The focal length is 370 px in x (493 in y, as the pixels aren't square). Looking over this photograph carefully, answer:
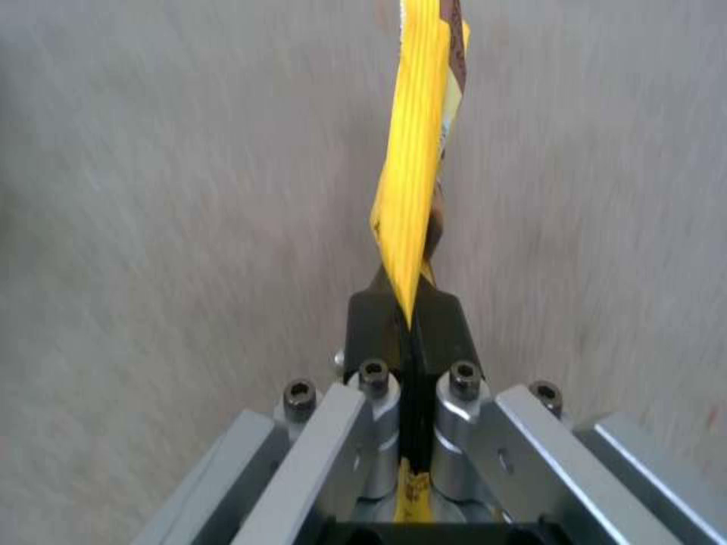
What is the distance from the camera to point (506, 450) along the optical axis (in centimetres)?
7.8

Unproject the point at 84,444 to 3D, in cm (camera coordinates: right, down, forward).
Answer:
(-12.2, 5.6, 15.8)

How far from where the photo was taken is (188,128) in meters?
0.237

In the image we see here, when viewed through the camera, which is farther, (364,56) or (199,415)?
(364,56)

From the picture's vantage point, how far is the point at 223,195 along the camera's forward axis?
8.49 inches

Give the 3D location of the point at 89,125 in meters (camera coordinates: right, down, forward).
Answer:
(-0.178, -0.071, 0.235)

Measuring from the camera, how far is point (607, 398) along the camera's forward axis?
0.176 meters

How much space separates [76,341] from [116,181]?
78 millimetres

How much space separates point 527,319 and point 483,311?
0.075 feet

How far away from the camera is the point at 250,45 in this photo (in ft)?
0.909

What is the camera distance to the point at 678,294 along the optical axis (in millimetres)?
200

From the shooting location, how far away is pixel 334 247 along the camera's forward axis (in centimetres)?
20.4

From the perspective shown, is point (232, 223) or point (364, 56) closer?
point (232, 223)

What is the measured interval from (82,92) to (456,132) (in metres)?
0.253

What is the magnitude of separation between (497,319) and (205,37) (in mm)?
261

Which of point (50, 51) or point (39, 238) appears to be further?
point (50, 51)

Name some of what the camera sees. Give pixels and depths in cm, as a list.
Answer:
- yellow snack wrapper [416,173]: 11.1 cm

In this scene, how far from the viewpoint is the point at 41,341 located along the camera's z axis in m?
0.174
